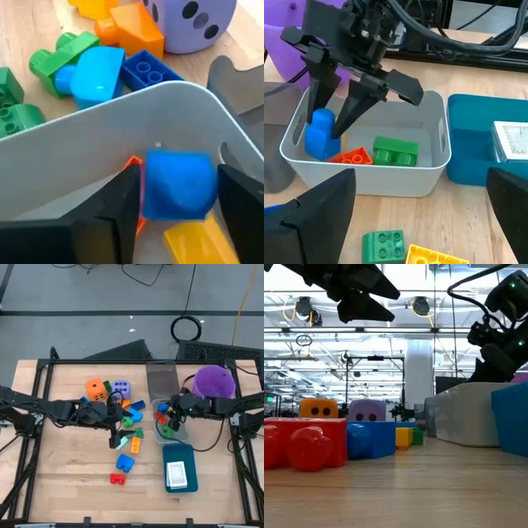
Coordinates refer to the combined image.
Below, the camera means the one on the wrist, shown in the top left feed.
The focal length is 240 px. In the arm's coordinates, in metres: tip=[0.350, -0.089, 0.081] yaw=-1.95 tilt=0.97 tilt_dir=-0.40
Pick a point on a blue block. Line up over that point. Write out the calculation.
Blue block: pixel (175, 182)
Spot straight below the gripper: (180, 173)
Gap right in the picture ~ -0.004 m
Gap up in the picture ~ -0.009 m
Picture right, in the arm's axes = (cos(yaw), sin(yaw)) = (cos(-1.95), sin(-1.95)) = (-0.370, -0.929)
Picture up, in the arm's axes = (-sin(yaw), cos(yaw)) = (0.929, -0.370)
Move = gap right * picture right + gap up * picture up = -0.004 * (-0.370, -0.929) + (-0.009) * (0.929, -0.370) = (-0.007, 0.007) m
New position = tip + move = (0.350, -0.089) + (-0.007, 0.007) = (0.343, -0.082) m
Distance to move = sqrt((-0.007)**2 + 0.007**2) = 0.010 m
Lined up already (within 0.02 m)? 0.010 < 0.02, so yes
